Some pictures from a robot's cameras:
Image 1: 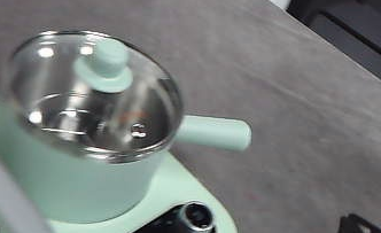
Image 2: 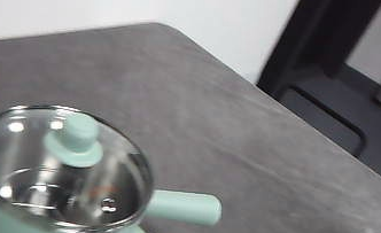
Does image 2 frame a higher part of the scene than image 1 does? yes
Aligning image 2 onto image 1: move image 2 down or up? up
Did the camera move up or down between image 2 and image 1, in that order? down
